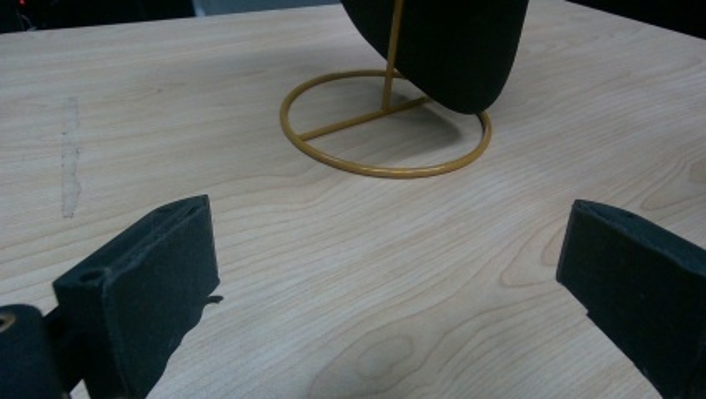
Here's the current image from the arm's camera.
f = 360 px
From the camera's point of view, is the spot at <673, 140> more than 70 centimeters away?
No
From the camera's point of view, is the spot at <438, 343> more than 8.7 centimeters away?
Yes
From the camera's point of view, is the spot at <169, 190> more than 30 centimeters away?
No
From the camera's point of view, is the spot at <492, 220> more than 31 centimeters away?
No
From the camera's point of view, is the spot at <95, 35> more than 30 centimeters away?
Yes
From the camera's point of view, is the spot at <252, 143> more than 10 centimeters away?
Yes
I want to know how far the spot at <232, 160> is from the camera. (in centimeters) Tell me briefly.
It's roughly 23.2 centimeters from the lens.
